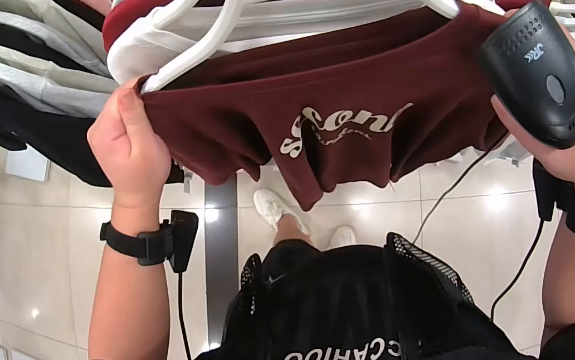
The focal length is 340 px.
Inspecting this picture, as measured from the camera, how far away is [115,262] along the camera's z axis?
0.32m

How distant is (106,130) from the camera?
26.6cm

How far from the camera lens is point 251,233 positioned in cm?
139.0

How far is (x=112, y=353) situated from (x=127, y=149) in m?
0.22

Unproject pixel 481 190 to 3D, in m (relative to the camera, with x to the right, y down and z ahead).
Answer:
(0.864, 0.055, 1.348)

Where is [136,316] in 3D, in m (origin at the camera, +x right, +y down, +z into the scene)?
(-0.156, 0.146, 0.316)

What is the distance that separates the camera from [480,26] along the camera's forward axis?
0.18m

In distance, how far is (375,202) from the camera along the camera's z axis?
54.35 inches

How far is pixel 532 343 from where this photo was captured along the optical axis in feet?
0.99

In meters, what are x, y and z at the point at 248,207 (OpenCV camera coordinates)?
(-0.160, 0.115, 1.406)

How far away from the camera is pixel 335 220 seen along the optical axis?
1341mm

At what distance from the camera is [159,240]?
340 millimetres

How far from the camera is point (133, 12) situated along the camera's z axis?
9.03 inches
